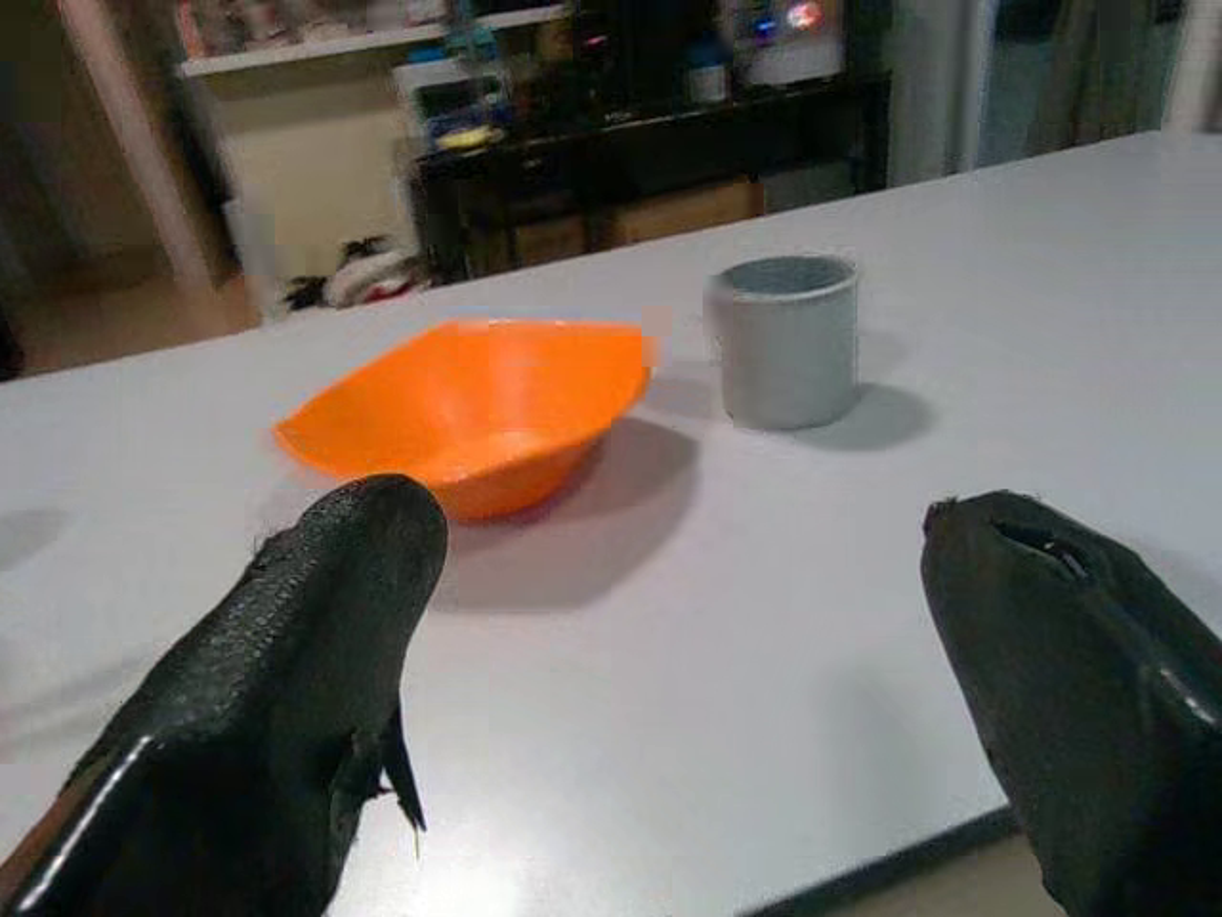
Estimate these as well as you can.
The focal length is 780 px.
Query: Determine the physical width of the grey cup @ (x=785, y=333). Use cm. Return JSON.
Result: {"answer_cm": 7.6}
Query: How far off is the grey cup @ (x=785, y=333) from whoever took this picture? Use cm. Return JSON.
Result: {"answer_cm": 39.9}
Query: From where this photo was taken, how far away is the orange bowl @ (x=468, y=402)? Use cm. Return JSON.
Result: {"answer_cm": 46.3}
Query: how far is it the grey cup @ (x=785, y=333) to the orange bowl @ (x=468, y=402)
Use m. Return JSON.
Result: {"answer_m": 0.189}
